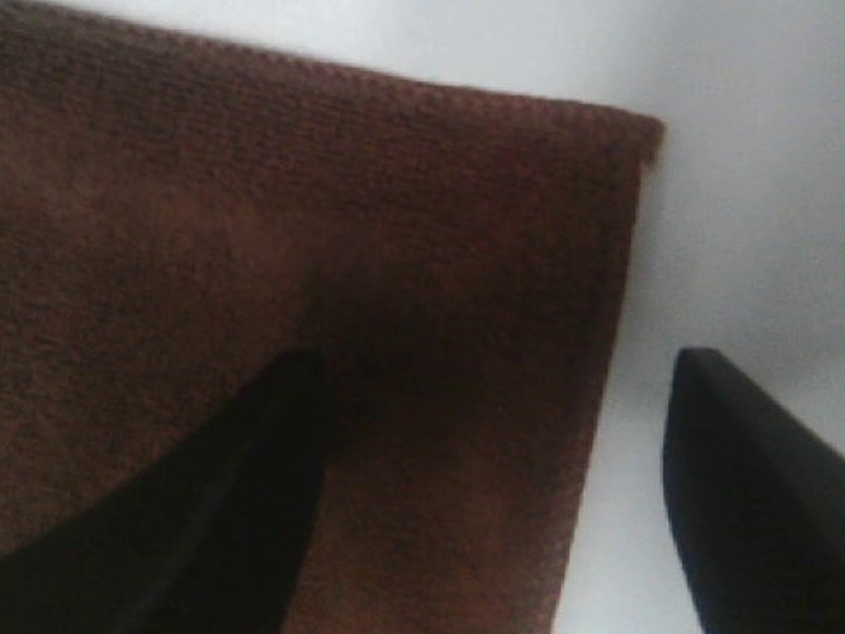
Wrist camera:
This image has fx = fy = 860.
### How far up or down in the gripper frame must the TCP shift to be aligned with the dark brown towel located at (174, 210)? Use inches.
1.1 up

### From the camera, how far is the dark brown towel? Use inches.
4.5

